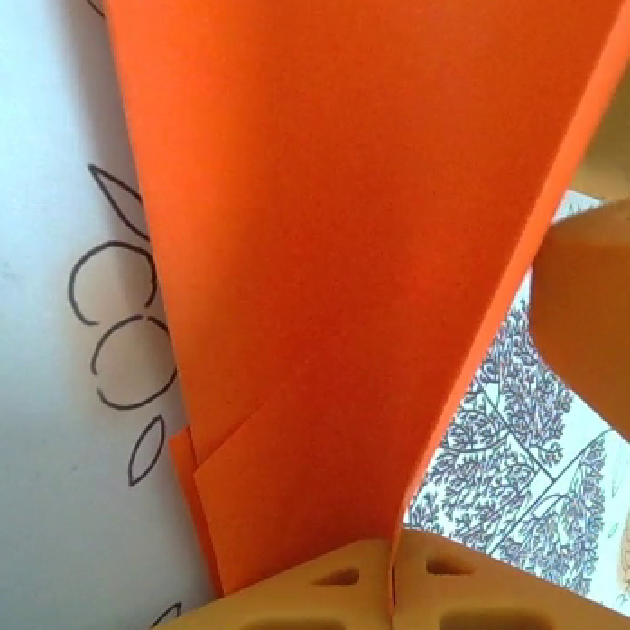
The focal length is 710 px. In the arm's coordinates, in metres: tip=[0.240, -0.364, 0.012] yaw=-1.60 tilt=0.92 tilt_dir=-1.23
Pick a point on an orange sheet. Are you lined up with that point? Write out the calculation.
Orange sheet: at (370, 62)
Spot straight below the gripper: (353, 554)
Gap right in the picture ≈ -0.020 m, after correcting for the viewing angle (in raw pixels, the point is right of the landing spot)
Gap up in the picture ≈ 0.059 m
Picture right, in the arm's axes = (cos(yaw), sin(yaw)) = (cos(-1.60), sin(-1.60)) = (-0.029, -1.000)
Picture up, in the arm's axes = (-sin(yaw), cos(yaw)) = (1.000, -0.029)
Move = gap right × picture right + gap up × picture up = -0.020 × (-0.029, -1.000) + 0.059 × (1.000, -0.029) = (0.060, 0.018) m
Goal = tip + move = (0.240, -0.364) + (0.060, 0.018) = (0.300, -0.346) m
Distance to move = √(0.060² + 0.018²) = 0.063 m
Lined up (within 0.02 m)? 0.063 ≥ 0.02, so no
